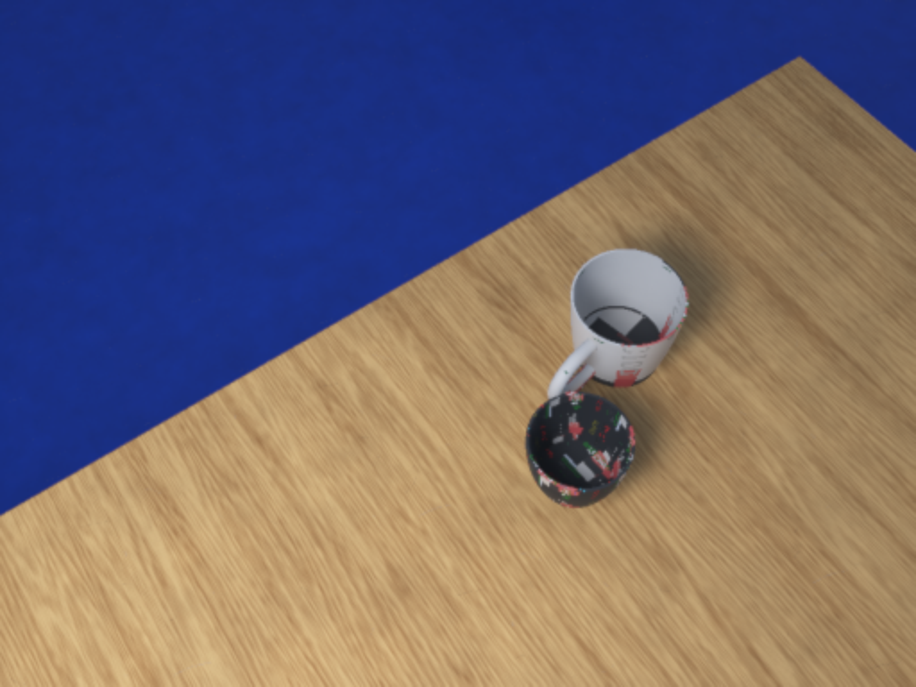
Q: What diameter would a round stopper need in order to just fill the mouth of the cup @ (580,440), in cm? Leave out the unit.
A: 6.6
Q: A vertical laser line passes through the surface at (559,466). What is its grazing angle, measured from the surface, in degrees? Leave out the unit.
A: 90
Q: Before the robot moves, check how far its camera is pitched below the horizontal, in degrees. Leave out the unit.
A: 60
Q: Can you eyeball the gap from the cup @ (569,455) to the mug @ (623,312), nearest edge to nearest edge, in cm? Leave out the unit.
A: 0.6
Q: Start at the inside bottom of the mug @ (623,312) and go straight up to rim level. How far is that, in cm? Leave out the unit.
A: 6.5
